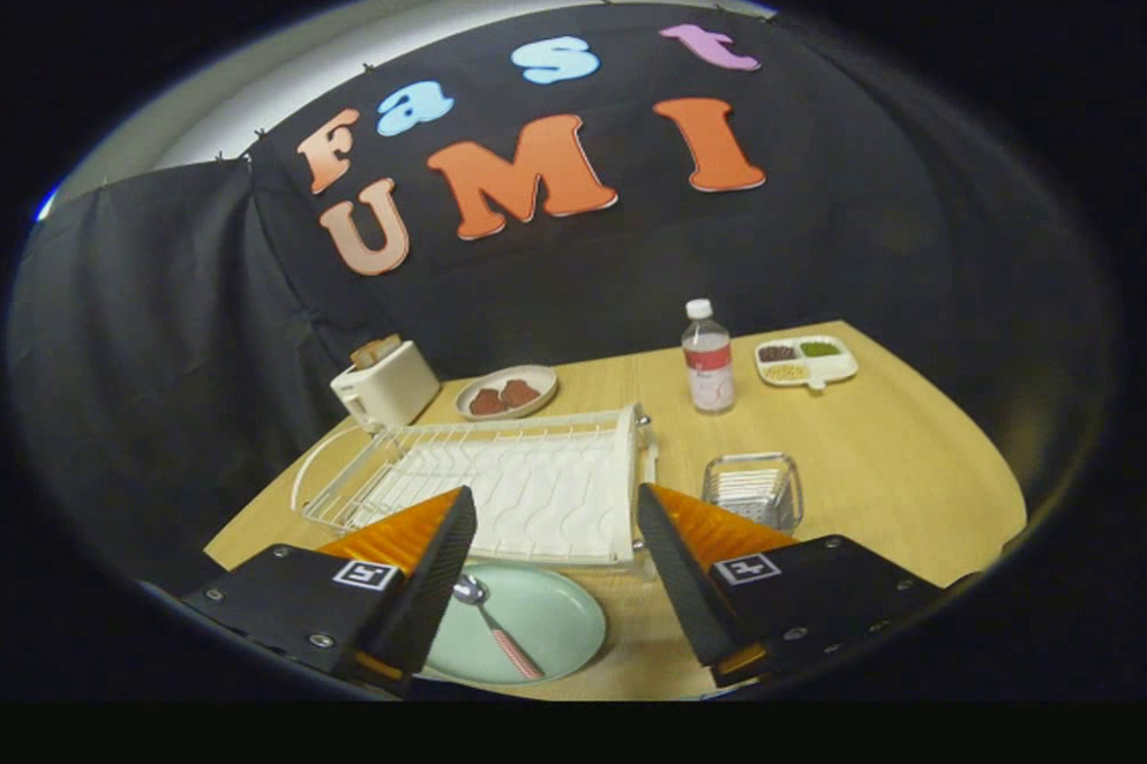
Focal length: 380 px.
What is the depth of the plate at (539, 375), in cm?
72.4
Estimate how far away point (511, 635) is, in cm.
24.1
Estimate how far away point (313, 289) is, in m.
0.964
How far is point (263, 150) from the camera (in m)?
0.755
